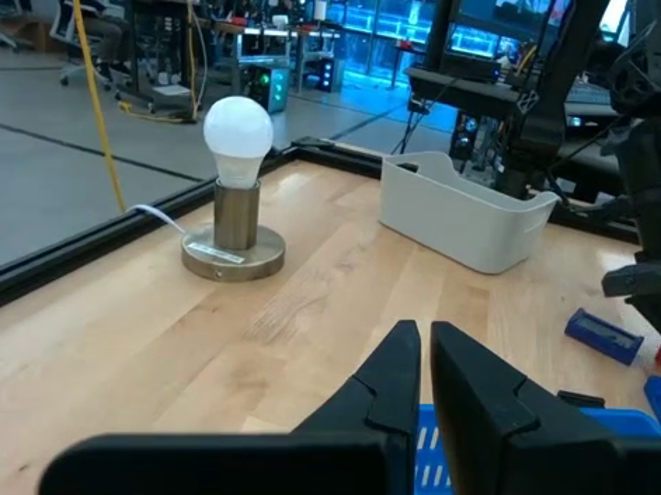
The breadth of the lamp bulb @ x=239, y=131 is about 54 millimeters.
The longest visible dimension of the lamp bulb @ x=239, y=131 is 76 millimeters.
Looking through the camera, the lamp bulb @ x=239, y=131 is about 381 millimeters away.
